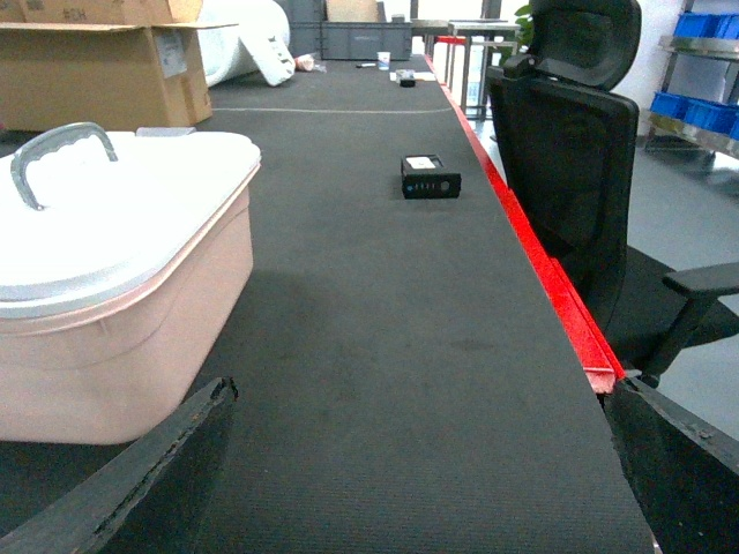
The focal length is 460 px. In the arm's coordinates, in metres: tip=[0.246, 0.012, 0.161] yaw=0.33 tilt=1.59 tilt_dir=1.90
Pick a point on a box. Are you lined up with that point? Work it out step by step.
Box: at (117, 347)
Going straight down, the gripper lands: below the picture
Error right in the picture ~ -0.171 m
Error up in the picture ~ 0.152 m
Picture right, in the arm's axes = (cos(yaw), sin(yaw)) = (cos(0.33), sin(0.33)) = (0.946, 0.324)
Picture up, in the arm's axes = (-sin(yaw), cos(yaw)) = (-0.324, 0.946)
Move = error right * picture right + error up * picture up = -0.171 * (0.946, 0.324) + 0.152 * (-0.324, 0.946) = (-0.211, 0.088) m
Target = tip + move = (0.246, 0.012) + (-0.211, 0.088) = (0.035, 0.100) m
Distance to move = sqrt((-0.211)**2 + 0.088**2) = 0.229 m
Lined up (within 0.02 m)? 0.229 >= 0.02, so no
